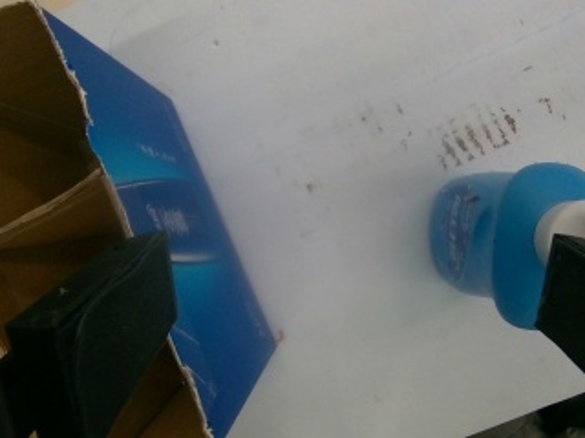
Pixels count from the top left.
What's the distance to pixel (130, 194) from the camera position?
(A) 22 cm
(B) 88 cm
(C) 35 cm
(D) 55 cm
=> A
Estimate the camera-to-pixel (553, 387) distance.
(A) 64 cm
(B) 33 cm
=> B
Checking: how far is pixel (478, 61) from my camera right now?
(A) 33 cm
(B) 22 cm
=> A
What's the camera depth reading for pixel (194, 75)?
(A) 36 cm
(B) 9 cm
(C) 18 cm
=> A
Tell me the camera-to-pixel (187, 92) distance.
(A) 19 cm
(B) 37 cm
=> B
